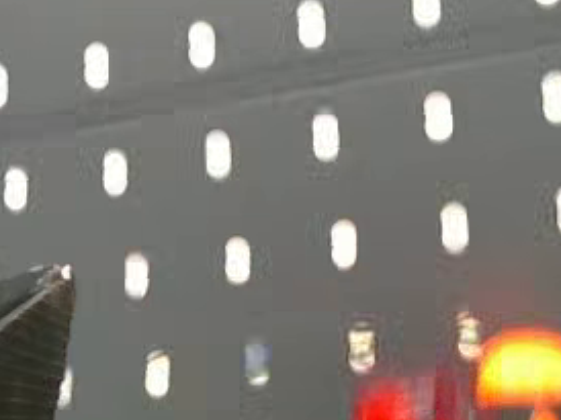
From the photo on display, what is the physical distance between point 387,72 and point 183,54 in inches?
1.86

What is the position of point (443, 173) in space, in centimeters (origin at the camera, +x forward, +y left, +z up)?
(18.1, -3.6, 0.8)

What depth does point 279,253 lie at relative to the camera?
0.18 m

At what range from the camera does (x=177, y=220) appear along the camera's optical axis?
7.32 inches

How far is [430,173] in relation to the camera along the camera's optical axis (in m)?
0.18

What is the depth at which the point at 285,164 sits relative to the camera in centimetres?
18.4

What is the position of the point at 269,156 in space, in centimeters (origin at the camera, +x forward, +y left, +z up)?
(18.5, 0.3, 1.2)

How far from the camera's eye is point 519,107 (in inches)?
7.00

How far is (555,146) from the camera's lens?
0.580 feet

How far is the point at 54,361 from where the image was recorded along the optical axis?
9.4 centimetres

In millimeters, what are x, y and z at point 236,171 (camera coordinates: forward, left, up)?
(185, 10, 9)

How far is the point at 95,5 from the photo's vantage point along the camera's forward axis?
191mm

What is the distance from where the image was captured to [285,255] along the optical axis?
0.18 meters
